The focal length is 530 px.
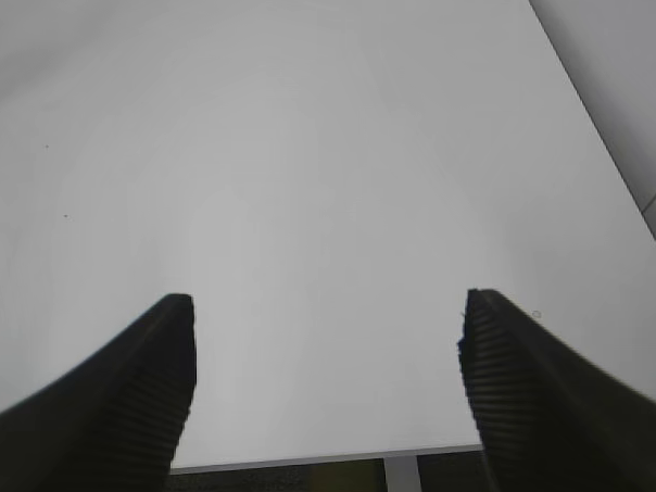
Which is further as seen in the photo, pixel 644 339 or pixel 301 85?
pixel 301 85

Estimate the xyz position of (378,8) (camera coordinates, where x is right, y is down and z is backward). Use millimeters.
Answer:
(56, -265, -582)

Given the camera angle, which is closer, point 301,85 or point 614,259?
point 614,259

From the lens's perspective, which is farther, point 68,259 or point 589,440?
point 68,259

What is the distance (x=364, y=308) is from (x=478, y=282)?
0.09 metres

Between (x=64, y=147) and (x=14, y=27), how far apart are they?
216 mm

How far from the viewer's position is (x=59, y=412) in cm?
7.6

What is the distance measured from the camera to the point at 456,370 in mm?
356

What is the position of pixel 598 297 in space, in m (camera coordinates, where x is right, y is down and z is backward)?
(0.192, 0.036, -0.378)

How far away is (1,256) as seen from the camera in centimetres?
42.5

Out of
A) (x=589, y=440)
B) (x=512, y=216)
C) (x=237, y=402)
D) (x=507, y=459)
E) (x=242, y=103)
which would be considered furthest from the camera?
(x=242, y=103)

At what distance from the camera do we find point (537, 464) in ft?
0.28

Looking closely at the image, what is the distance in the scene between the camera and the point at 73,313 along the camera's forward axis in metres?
0.40

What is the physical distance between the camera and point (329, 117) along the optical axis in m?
0.49

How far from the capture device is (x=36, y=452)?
0.218ft

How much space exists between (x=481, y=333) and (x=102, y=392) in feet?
0.23

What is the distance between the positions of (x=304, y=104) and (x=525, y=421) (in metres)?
0.45

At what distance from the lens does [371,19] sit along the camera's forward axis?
0.57 meters

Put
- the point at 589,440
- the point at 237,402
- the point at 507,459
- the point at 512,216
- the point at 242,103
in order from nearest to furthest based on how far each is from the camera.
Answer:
1. the point at 589,440
2. the point at 507,459
3. the point at 237,402
4. the point at 512,216
5. the point at 242,103

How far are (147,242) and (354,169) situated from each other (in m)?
0.18

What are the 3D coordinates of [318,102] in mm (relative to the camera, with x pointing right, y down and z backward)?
(-9, -137, -502)

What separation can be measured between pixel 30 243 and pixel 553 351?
43.5 centimetres

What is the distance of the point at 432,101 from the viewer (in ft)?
1.63
